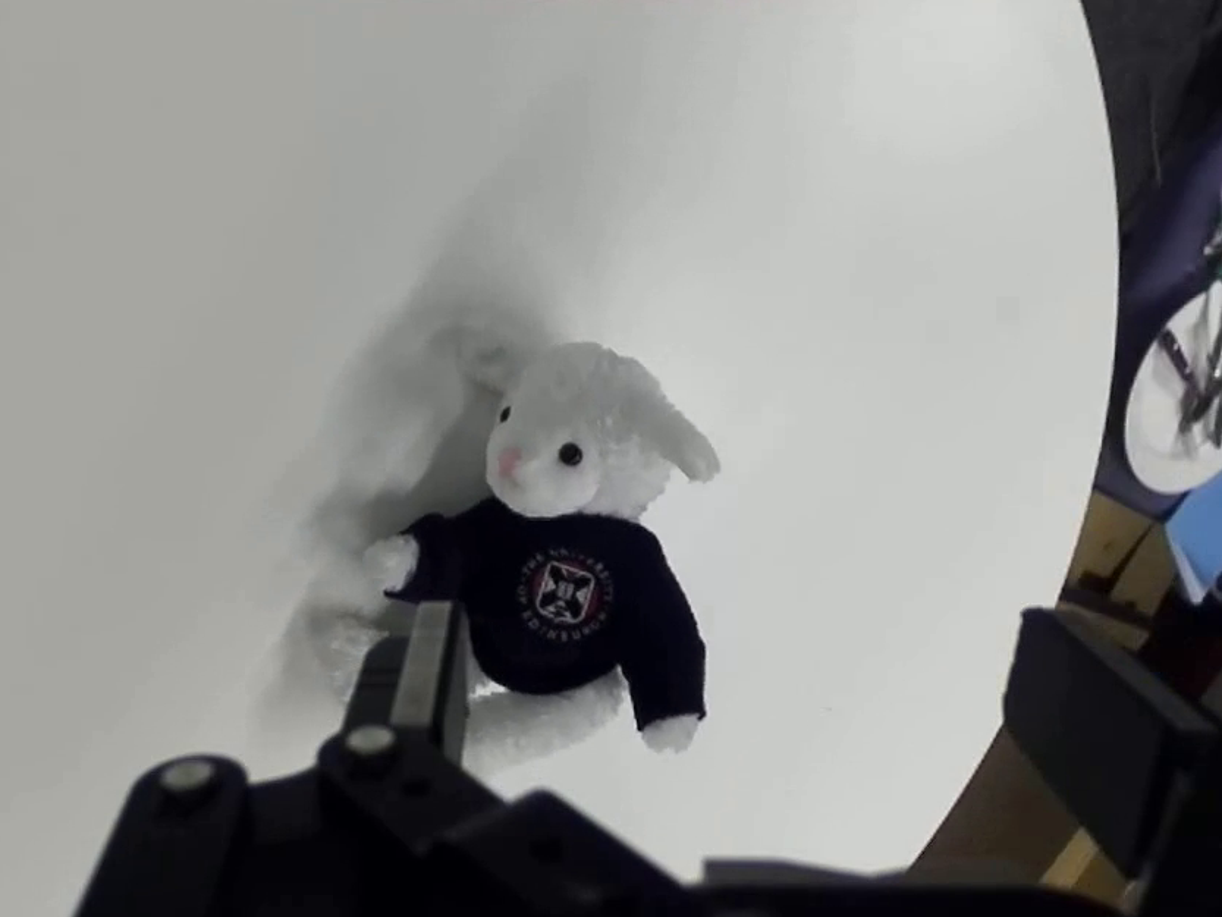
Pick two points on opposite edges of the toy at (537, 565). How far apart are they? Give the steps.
Actual size ≈ 22.5 cm
Edge pixels: (529, 728), (550, 346)
Apparent size = sqrt((550 - 529)^2 + (728 - 346)^2) = 383 px
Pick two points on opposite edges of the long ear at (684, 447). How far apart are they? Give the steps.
Actual size ≈ 5.4 cm
Edge pixels: (643, 406), (714, 477)
Apparent size = sqrt((714 - 643)^2 + (477 - 406)^2) = 100 px
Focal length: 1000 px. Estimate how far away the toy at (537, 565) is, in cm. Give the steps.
Depth = focal length * actual size / apparent size = 1000 * 22.5 / 383 = 58.7 cm
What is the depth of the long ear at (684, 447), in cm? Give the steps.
Depth = focal length * actual size / apparent size = 1000 * 5.4 / 100 = 54.0 cm
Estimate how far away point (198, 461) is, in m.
0.556
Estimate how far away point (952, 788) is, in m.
0.969
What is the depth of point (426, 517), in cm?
60.9
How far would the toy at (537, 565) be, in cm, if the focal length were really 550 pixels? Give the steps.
Depth = focal length * actual size / apparent size = 550 * 22.5 / 383 = 32.3 cm
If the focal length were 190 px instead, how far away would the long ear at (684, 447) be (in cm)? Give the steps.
Depth = focal length * actual size / apparent size = 190 * 5.4 / 100 = 10.3 cm
